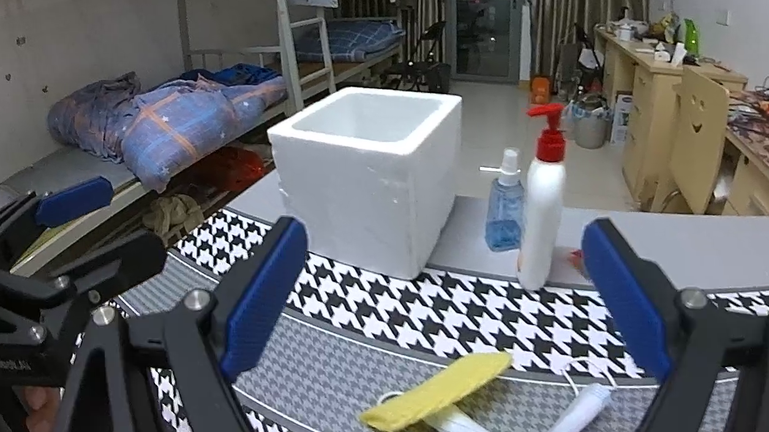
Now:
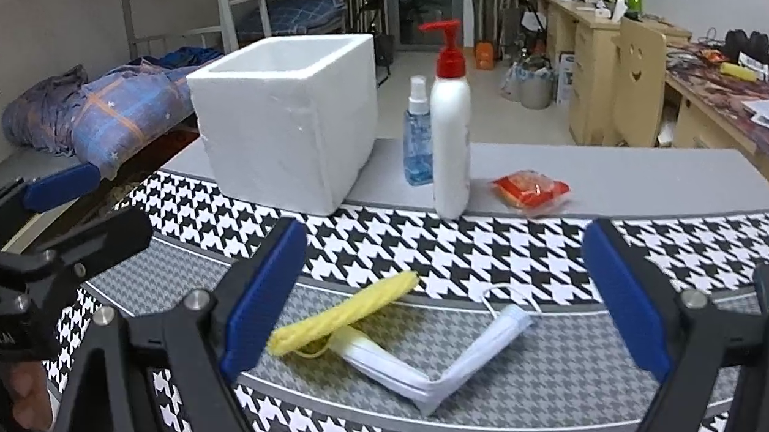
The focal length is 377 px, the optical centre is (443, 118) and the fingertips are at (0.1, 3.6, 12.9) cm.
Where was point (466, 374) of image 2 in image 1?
out of view
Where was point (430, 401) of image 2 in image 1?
out of view
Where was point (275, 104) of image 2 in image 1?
[369, 174]
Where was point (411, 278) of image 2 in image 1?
[506, 358]
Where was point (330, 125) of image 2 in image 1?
[423, 195]
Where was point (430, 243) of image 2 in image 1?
[514, 315]
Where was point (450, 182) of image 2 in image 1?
[539, 258]
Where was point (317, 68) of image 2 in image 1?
[415, 142]
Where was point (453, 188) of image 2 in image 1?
[540, 263]
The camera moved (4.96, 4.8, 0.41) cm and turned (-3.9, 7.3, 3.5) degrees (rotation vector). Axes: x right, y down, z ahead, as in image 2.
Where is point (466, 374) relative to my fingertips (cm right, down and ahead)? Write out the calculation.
Match in image 1: out of view, so can't triangulate
Estimated depth ~ 18.1 cm
Right of the camera ~ 1.3 cm
Down from the camera ~ 14.8 cm
Offset = (right, down, depth) - fingertips = (1.3, 14.8, 18.1) - (0.1, 3.6, 12.9) = (1.2, 11.2, 5.2) cm
Between the fingers? no
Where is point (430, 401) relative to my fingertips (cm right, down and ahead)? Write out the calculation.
Match in image 1: out of view, so can't triangulate
Estimated depth ~ 17.2 cm
Right of the camera ~ -0.8 cm
Down from the camera ~ 16.4 cm
Offset = (right, down, depth) - fingertips = (-0.8, 16.4, 17.2) - (0.1, 3.6, 12.9) = (-0.9, 12.8, 4.3) cm
Between the fingers? no
